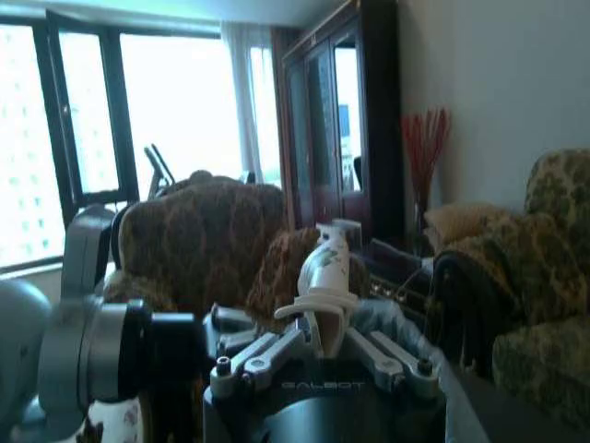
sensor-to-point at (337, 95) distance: 3.02m.
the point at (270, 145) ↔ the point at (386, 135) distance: 1.83m.
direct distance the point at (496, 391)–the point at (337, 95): 2.53m.
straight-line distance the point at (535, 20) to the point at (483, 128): 0.54m.
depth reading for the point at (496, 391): 0.88m.
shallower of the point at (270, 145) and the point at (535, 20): The point at (535, 20).
